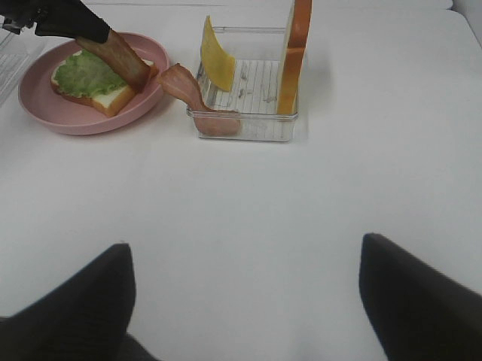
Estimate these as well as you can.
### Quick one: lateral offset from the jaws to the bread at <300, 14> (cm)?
6.9 centimetres to the right

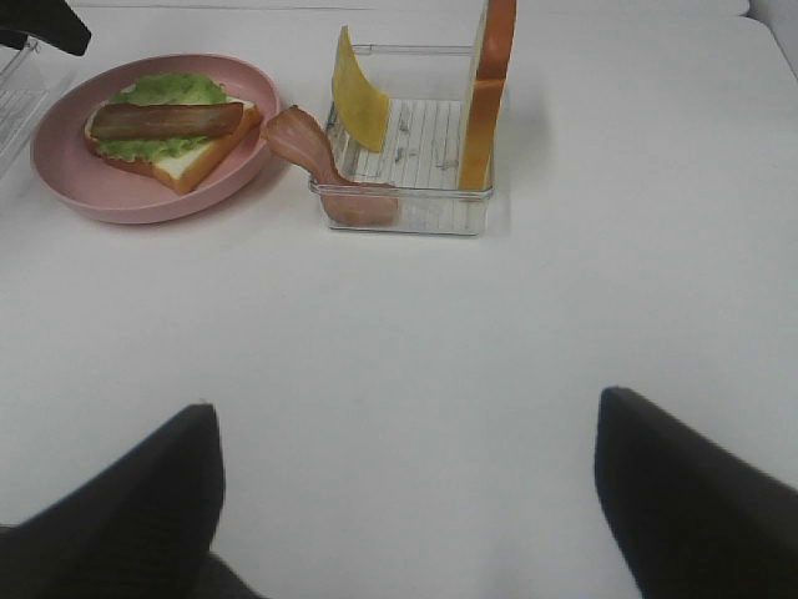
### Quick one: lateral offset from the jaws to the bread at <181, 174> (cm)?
16.4 centimetres to the left

